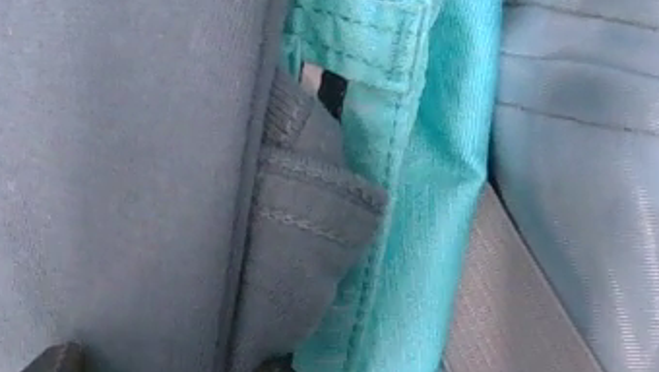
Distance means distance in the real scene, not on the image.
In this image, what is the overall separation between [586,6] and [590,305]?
0.049 metres

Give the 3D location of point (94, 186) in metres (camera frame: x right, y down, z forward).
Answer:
(-0.039, 0.000, 0.134)

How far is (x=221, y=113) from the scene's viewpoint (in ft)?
0.417

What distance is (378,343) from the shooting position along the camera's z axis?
0.150 metres

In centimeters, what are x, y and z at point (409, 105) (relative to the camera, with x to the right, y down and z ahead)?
(1.1, -1.2, 13.5)

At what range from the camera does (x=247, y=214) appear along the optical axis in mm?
127

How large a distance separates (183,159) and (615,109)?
71 mm

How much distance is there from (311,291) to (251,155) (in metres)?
0.023

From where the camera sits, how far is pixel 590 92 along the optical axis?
0.149 meters

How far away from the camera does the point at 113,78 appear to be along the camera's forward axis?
133mm

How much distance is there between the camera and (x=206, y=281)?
0.417 feet

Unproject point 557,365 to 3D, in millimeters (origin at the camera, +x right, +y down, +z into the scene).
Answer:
(37, 30, 145)

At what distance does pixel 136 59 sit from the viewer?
13.2 cm

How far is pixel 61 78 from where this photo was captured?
136 millimetres

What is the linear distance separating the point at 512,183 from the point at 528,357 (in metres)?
0.030

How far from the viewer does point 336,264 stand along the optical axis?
130mm

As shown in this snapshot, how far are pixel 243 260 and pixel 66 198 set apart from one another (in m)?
0.033

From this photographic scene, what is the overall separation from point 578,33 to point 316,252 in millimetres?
58
